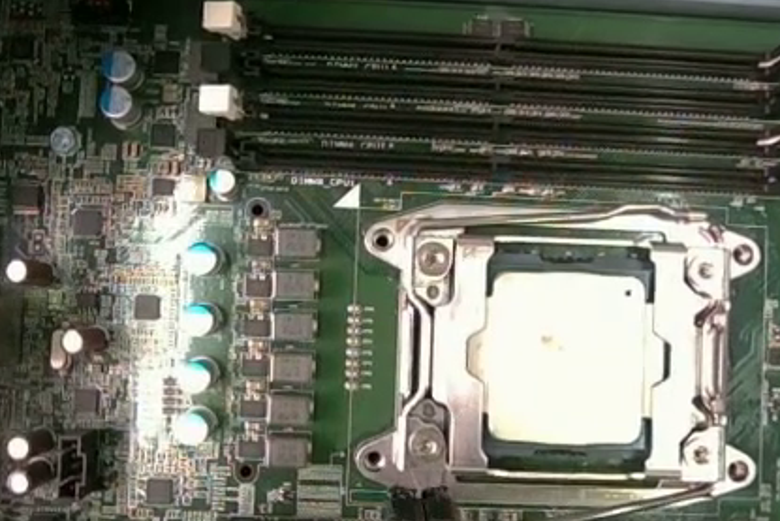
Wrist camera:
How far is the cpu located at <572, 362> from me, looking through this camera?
19 centimetres from the camera.
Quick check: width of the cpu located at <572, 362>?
Just about 4 centimetres.
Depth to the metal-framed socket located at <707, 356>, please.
The metal-framed socket located at <707, 356> sits about 19 centimetres away.
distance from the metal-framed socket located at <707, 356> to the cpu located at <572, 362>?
Roughly 4 centimetres in a straight line.
